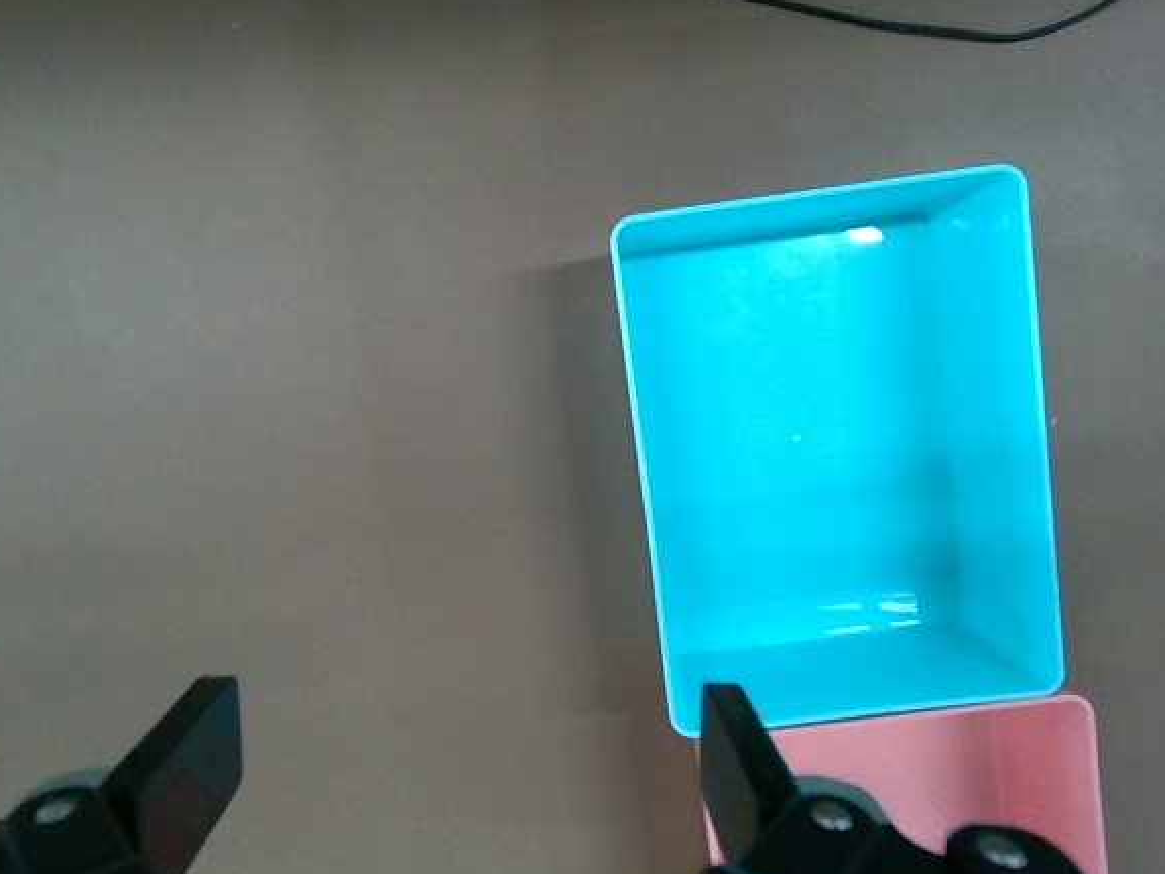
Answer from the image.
Query: would the blue bin seen at [834, 344] be more than 11 centimetres across
Result: yes
Query: Between the blue bin seen at [834, 344] and the pink bin seen at [1015, 765], how far is it? Round it. Don't use digits.
Result: thirty-three centimetres
